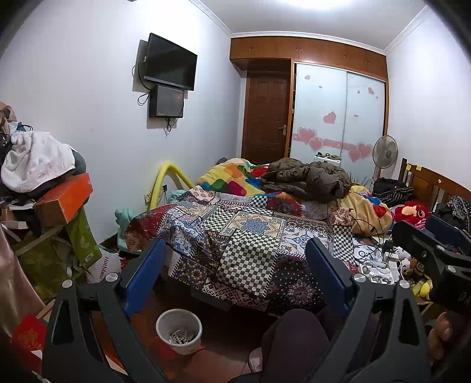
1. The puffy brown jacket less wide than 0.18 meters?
No
